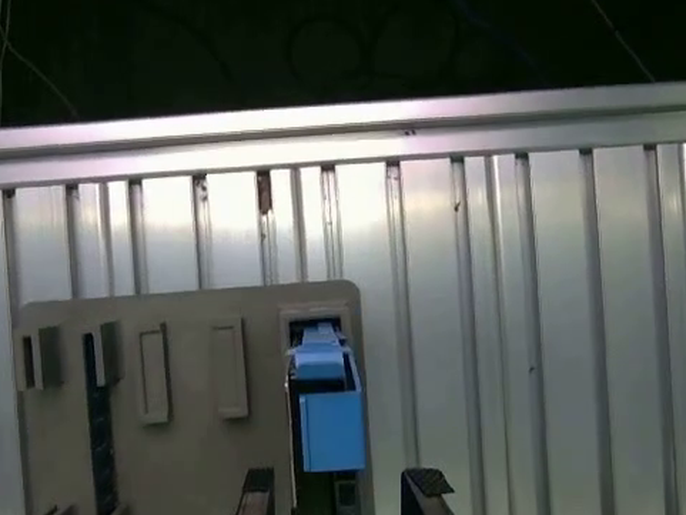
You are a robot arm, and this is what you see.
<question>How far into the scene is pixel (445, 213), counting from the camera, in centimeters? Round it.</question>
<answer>35 cm</answer>
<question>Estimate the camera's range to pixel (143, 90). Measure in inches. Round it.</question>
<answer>46 in</answer>
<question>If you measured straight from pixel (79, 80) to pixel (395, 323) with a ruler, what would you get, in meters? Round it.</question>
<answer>1.07 m</answer>
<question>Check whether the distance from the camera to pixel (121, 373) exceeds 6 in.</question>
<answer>Yes</answer>
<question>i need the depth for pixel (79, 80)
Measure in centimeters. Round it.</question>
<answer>115 cm</answer>
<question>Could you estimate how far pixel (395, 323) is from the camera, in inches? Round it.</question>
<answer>14 in</answer>
